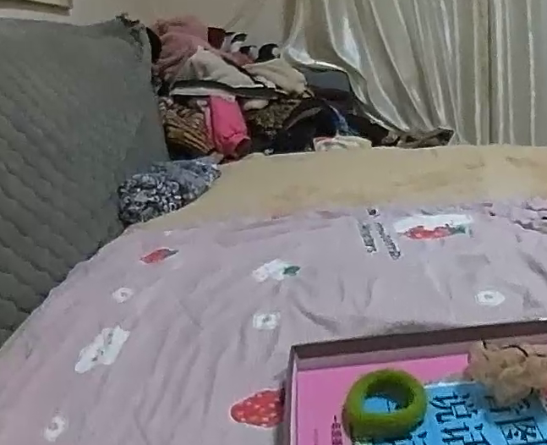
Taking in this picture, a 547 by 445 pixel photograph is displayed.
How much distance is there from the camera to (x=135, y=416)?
0.47m

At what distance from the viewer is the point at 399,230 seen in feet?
2.77

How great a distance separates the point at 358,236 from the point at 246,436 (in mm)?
473

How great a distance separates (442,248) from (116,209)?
33.56 inches

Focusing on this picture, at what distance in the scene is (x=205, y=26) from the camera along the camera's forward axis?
2089 millimetres

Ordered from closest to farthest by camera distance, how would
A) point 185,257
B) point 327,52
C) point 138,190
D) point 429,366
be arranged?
point 429,366
point 185,257
point 138,190
point 327,52

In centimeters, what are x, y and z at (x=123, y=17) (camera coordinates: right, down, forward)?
(-56.1, -76.8, 176.1)

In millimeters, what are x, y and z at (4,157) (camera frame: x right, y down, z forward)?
(-502, -149, 887)

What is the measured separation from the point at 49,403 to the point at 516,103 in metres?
2.69

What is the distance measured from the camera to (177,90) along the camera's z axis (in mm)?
1902

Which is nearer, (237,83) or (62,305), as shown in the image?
(62,305)

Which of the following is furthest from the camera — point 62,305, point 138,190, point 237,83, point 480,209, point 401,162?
point 237,83

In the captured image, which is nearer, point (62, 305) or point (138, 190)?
point (62, 305)

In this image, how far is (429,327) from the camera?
1.767 ft

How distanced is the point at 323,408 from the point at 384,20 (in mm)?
2429

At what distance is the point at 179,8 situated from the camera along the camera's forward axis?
2648 mm

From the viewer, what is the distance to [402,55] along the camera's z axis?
255.0 centimetres

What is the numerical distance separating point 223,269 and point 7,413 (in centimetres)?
37.5

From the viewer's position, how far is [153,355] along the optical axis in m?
0.58

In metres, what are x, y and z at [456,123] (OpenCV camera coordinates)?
(0.920, -0.550, 2.605)

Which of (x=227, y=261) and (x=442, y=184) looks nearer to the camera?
(x=227, y=261)

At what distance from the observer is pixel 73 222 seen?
107.6 centimetres

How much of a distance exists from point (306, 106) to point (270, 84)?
0.594 ft
